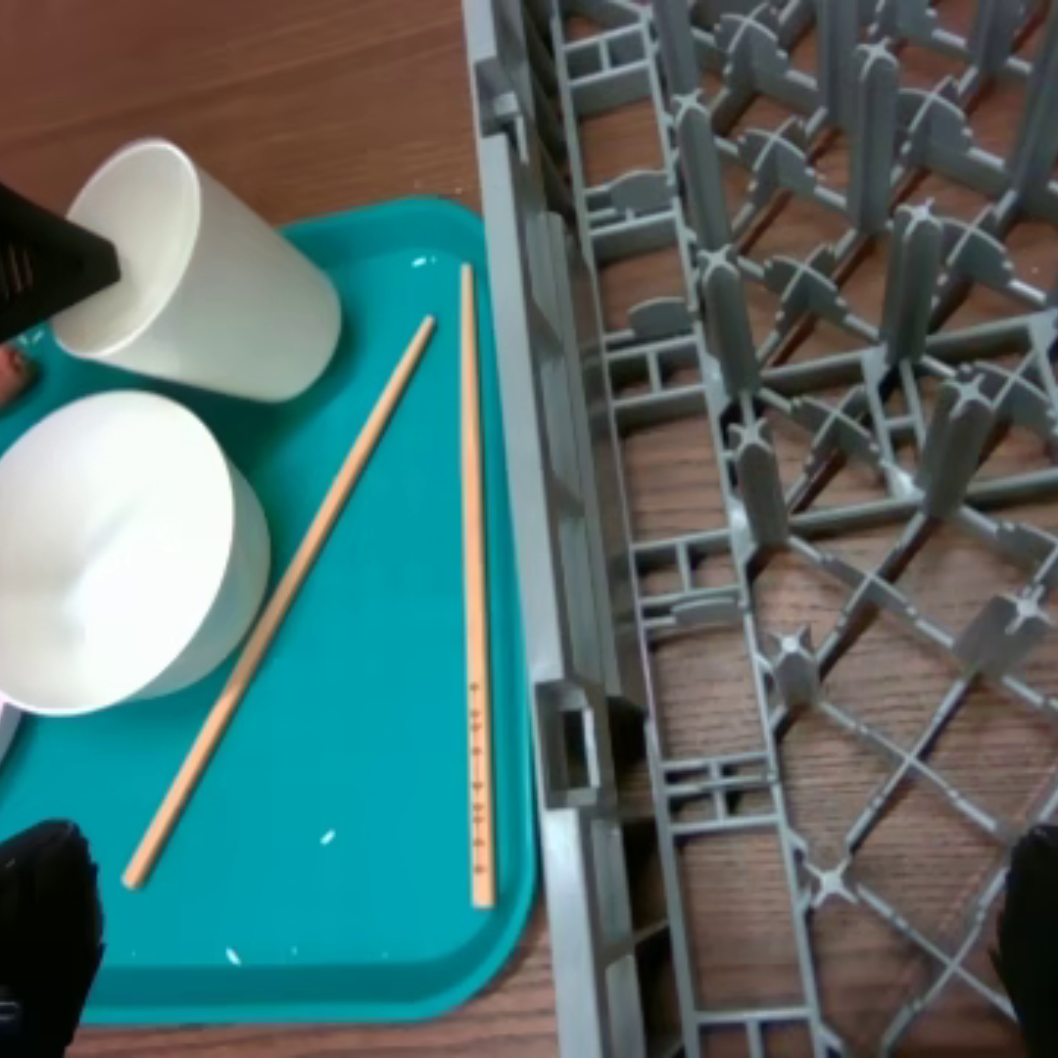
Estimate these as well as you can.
**Question:** The white cup at (218, 312): how wide? Tell me briefly.
**Answer:** In reality, the white cup at (218, 312) is 8.3 cm wide.

**Question:** Looking at this photo, is the teal tray at (283, 927) or the thin wooden stick at (415, 351) farther from where the picture was taken? Use a full sentence.
**Answer:** Comparing how far the teal tray at (283, 927) and the thin wooden stick at (415, 351) are from the camera, the farther is the thin wooden stick.

